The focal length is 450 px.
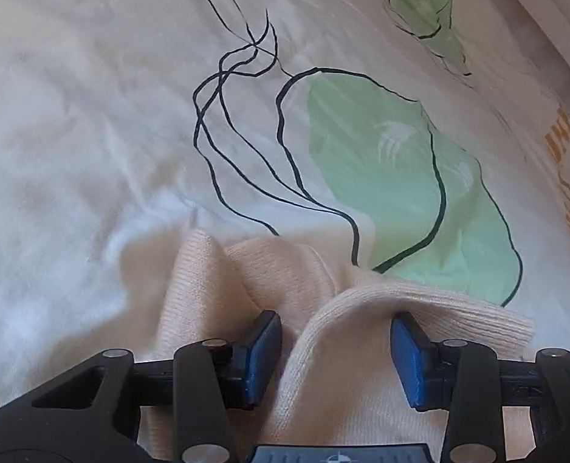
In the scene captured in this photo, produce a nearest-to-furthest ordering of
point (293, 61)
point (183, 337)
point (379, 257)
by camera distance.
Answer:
point (183, 337) < point (379, 257) < point (293, 61)

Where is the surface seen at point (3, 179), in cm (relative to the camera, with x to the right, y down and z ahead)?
(-8.5, -1.5, 11.6)

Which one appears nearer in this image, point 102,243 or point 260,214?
point 102,243

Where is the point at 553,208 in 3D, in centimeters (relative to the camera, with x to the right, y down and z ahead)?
(38.6, -3.2, 57.3)

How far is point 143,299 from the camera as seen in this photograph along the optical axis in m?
0.128

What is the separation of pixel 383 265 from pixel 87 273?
0.150 meters

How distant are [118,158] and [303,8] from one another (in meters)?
0.283

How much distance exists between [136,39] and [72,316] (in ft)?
0.471

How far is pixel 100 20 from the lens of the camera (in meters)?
0.186

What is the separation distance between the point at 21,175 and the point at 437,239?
0.233 m

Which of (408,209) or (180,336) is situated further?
(408,209)

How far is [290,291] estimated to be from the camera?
0.507ft

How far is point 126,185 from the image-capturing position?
147 mm

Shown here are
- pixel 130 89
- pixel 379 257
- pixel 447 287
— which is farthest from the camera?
pixel 447 287

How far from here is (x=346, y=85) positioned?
339mm

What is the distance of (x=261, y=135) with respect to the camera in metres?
0.228

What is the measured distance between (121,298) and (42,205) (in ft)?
0.120

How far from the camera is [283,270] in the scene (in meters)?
0.156

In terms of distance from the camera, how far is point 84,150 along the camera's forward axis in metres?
0.143

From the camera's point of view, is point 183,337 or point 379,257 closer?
point 183,337

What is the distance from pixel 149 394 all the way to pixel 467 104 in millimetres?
560

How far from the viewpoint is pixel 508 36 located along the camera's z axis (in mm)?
804

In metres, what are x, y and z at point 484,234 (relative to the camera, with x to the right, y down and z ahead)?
(0.153, 0.003, 0.327)
